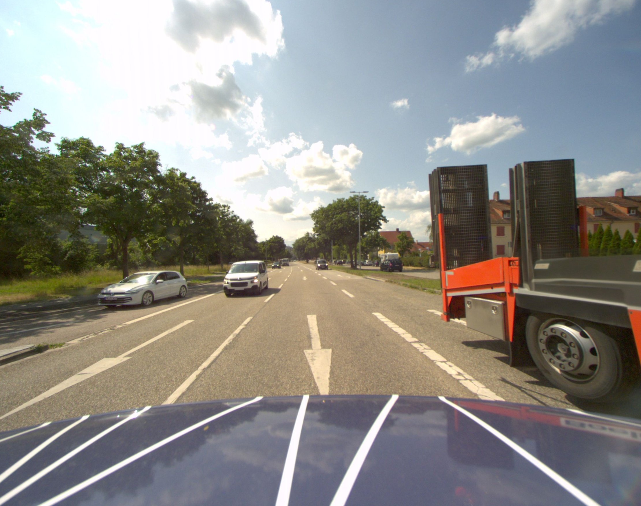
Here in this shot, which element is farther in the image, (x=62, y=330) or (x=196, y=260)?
(x=196, y=260)

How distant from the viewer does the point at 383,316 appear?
7.71 metres

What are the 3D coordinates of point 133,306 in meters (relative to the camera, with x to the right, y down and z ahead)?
(-7.22, 2.06, 9.71)

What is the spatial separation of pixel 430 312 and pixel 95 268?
149ft

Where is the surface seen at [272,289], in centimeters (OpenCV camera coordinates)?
(-310, 233, 1642)

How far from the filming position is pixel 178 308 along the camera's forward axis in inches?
407

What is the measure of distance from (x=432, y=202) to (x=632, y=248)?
78.1 ft

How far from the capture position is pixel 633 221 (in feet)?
133

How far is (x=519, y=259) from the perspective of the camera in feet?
16.8

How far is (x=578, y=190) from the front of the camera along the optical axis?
483 cm

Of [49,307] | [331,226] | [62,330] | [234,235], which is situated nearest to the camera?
[62,330]

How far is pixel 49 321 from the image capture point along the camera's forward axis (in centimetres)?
850

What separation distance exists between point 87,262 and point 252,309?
132 feet

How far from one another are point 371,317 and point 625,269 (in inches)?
192

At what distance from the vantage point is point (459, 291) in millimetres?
4165

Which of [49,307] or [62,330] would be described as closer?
[62,330]

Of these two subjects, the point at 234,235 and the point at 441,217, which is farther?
the point at 234,235

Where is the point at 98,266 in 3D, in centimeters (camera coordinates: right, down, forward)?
(-3337, 198, 3773)

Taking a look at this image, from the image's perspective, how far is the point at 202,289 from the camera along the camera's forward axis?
1825 cm

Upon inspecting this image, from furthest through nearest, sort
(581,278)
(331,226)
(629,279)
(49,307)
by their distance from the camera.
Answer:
(331,226), (49,307), (581,278), (629,279)

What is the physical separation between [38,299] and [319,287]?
15.0 metres

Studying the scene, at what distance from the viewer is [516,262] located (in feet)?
16.9

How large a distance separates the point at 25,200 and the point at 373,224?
3246 centimetres
